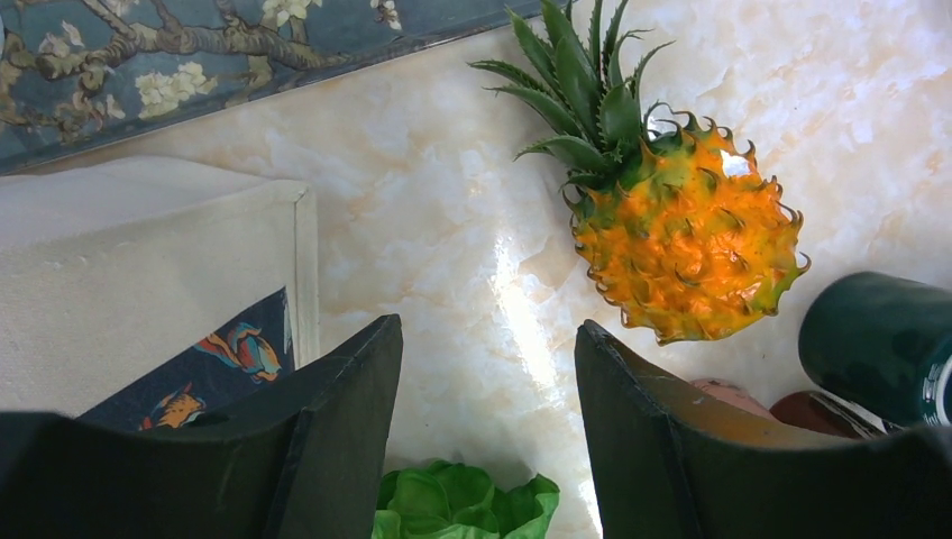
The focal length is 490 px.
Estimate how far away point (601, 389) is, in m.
0.11
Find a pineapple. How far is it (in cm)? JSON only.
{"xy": [685, 229], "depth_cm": 21.2}
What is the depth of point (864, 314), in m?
0.29
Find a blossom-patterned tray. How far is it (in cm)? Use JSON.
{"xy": [120, 66], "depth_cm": 26.2}
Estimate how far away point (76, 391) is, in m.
0.14
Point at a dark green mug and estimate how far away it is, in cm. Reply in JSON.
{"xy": [877, 322], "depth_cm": 28.5}
